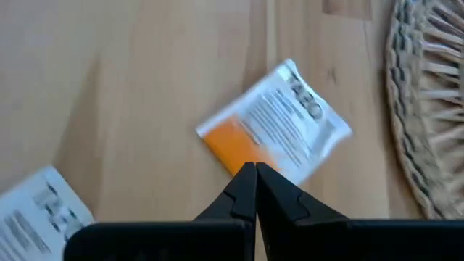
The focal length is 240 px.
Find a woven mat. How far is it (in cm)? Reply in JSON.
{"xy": [428, 109], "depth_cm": 17.4}
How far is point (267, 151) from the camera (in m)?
0.146
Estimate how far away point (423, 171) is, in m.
0.163
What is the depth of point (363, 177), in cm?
15.7
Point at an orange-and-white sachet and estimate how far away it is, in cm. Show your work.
Position in the image: (275, 119)
Edges: (243, 94), (310, 175)
Size in the image = √((310 − 243)² + (175 − 94)²) = 105 px
Physical size ≈ 6.7 cm
Depth = focal length × physical size / size in the image = 240 × 6.7 / 105 = 15.3 cm
